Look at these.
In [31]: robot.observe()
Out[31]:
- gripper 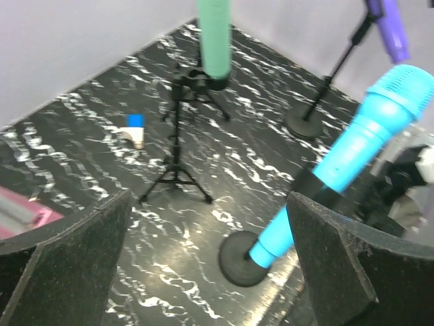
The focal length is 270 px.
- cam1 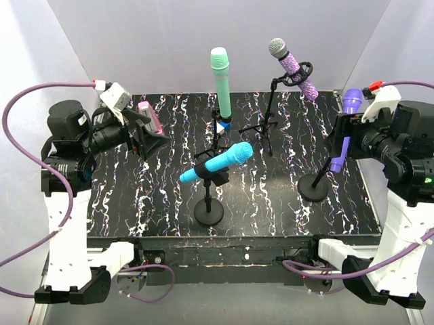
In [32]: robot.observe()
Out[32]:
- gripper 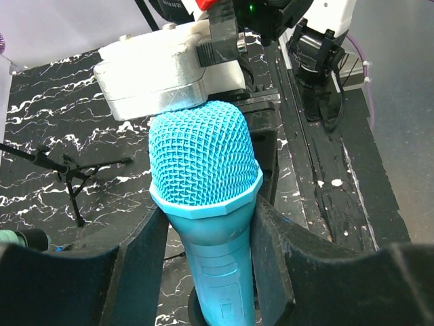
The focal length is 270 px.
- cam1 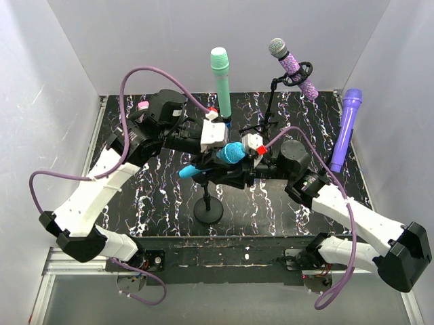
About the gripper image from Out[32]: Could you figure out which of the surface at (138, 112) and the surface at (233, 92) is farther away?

the surface at (233, 92)

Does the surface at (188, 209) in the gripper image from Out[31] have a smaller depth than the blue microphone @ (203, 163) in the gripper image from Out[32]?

no

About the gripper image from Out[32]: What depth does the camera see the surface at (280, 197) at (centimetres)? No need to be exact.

50 cm

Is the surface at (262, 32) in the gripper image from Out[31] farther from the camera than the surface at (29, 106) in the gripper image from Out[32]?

yes

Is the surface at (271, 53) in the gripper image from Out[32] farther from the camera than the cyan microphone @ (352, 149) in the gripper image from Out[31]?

yes

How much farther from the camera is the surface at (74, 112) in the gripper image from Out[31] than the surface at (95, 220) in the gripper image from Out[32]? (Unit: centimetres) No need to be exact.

10 cm

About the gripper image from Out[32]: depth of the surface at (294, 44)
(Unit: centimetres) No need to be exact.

45 cm

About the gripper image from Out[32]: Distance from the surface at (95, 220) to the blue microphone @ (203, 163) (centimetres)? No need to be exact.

55 cm

